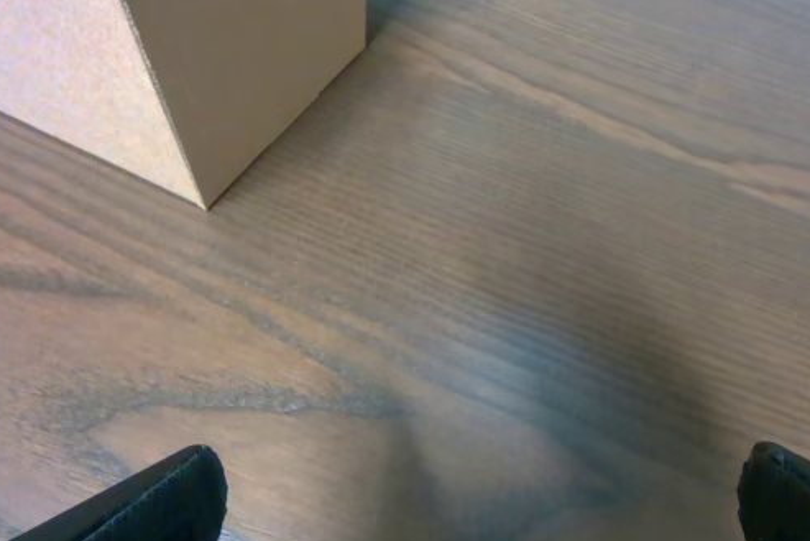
Ignoring left-right and up-down, how far ahead of the fingers along the gripper's pointing direction is the cardboard box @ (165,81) in m?
=> 0.113
Along the tool's up/down axis, how far is the cardboard box from the gripper's pointing line in m? Positive means up.
=> +0.062
Does the cardboard box lie left or right of the jaws?
=> left
